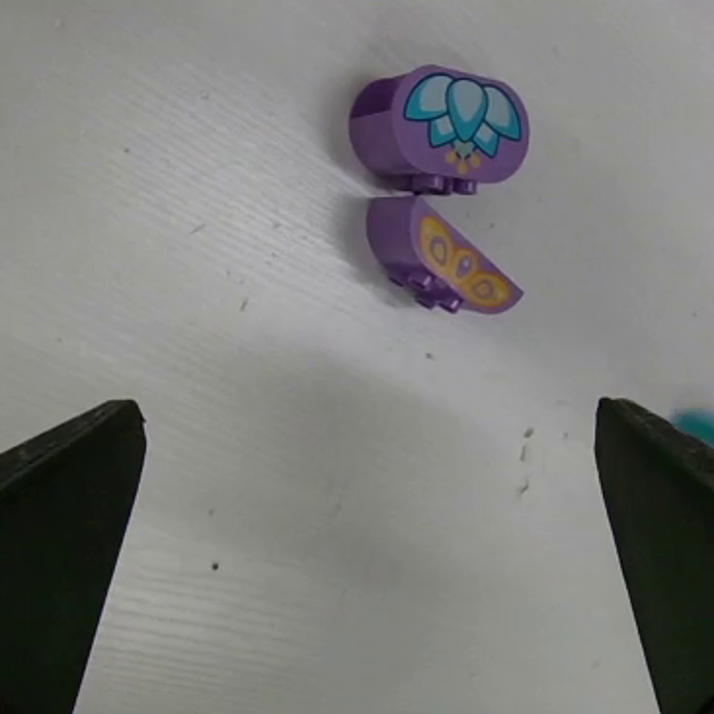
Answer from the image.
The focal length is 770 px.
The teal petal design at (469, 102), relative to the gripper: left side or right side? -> Right.
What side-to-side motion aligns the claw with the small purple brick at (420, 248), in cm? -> 1.6 cm to the right.
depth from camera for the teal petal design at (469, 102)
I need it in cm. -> Roughly 27.8 cm.
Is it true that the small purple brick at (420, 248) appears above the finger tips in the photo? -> Yes.
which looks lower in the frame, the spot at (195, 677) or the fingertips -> The spot at (195, 677).
